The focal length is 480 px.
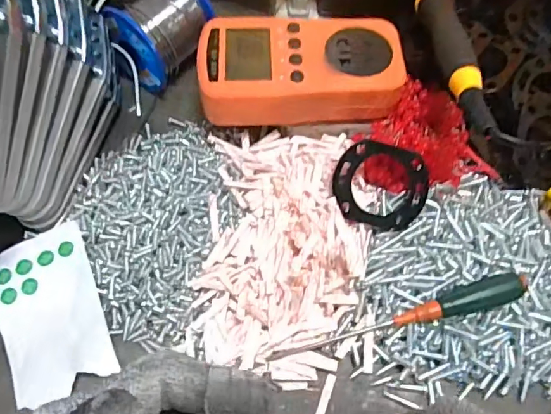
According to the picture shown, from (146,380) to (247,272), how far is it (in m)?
0.115

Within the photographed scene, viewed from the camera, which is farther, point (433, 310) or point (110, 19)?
point (110, 19)

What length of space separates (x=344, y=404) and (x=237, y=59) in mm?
215

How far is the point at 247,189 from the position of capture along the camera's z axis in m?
0.305

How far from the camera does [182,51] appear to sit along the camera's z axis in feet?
1.116

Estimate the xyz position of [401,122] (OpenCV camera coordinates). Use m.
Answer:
(0.080, -0.054, 0.304)

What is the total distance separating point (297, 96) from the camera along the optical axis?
29.2 centimetres

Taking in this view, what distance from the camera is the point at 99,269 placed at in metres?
0.282

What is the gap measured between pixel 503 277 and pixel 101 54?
0.282m

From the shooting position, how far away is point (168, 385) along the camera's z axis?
0.576ft

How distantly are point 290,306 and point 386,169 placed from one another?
107mm

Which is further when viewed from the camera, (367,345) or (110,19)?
(110,19)

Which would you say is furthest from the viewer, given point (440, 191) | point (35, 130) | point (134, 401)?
point (440, 191)

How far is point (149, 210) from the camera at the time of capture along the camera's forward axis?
0.301 metres

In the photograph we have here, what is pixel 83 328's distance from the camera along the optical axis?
0.270 metres

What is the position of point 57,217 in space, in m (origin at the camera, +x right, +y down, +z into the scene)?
(-0.139, 0.006, 0.300)

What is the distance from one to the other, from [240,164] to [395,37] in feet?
0.422

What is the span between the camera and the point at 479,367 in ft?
0.913

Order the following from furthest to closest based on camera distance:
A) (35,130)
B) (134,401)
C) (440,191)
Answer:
(440,191)
(35,130)
(134,401)

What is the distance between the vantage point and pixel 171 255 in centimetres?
28.7

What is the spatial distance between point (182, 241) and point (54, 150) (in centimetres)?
9.3

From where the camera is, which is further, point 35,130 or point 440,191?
point 440,191

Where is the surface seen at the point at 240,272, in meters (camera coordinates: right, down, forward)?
(-0.021, 0.039, 0.281)
